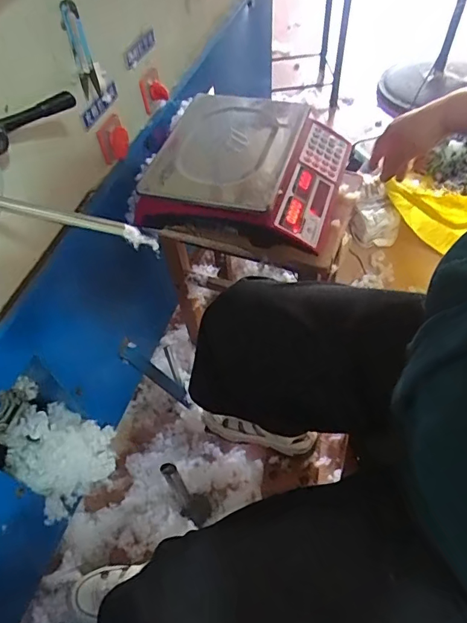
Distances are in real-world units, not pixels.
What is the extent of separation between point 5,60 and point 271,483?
82.1 cm

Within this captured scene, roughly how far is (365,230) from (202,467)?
82.9 centimetres

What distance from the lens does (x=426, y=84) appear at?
165.7 cm

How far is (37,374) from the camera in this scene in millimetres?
780

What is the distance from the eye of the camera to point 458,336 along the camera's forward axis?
0.895 ft

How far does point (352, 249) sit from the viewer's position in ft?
4.397

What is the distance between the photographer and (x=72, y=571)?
844 mm

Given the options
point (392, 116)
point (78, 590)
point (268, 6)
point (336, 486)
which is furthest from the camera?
point (392, 116)

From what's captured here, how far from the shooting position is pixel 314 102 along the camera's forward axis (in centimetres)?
182.4

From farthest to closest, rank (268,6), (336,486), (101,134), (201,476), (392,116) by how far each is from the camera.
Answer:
(392,116), (268,6), (201,476), (101,134), (336,486)

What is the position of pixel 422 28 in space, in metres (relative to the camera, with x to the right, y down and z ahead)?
(0.666, -0.995, 1.604)

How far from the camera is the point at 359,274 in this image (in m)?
1.284

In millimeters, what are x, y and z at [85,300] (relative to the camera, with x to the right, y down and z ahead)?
(-307, -23, 949)

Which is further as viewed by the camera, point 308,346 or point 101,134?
point 101,134

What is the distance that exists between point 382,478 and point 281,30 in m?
2.128

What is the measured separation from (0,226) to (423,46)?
1679 mm

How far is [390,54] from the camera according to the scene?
5.499 feet

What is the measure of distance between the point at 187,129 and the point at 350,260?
2.153ft

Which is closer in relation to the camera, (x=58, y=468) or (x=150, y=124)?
(x=58, y=468)

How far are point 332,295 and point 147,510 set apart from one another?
58.2cm

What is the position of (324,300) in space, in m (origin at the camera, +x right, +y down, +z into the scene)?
(0.112, -0.014, 0.565)

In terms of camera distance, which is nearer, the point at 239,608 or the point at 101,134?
the point at 239,608

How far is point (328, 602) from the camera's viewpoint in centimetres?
41.1
